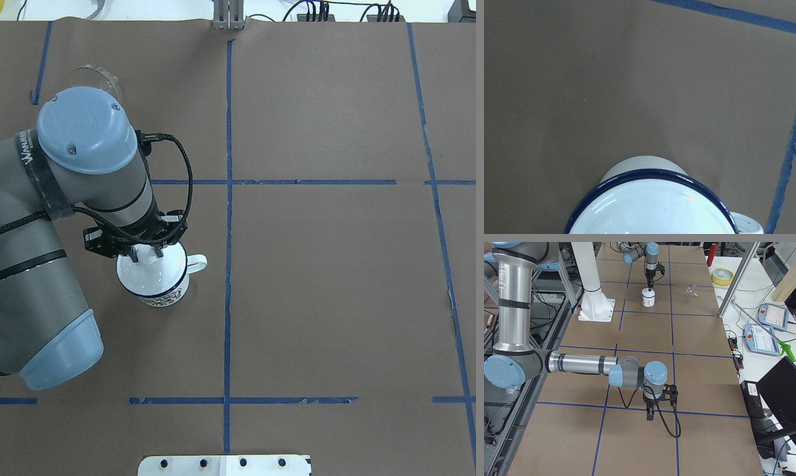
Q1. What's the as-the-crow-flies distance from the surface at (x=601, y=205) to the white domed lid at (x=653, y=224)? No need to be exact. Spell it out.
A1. thirty-one millimetres

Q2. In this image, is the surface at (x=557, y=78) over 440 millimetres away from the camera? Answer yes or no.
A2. no

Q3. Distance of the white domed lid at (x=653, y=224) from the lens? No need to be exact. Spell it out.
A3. one hundred fifty-seven millimetres

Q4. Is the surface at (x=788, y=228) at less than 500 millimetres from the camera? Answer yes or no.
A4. yes

